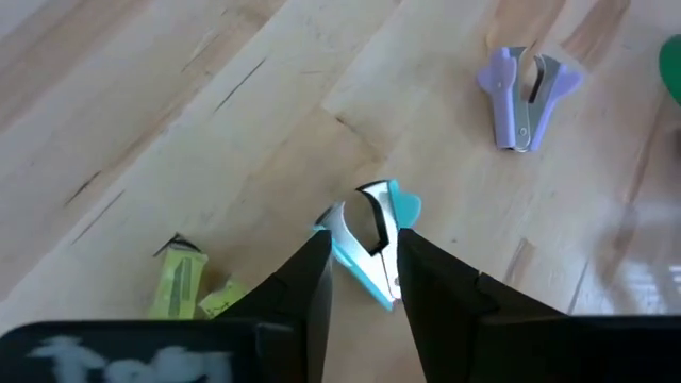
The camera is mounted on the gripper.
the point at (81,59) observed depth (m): 0.149
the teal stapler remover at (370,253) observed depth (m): 0.159
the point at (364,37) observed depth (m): 0.188
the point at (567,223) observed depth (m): 0.201
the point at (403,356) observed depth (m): 0.162
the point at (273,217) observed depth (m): 0.158
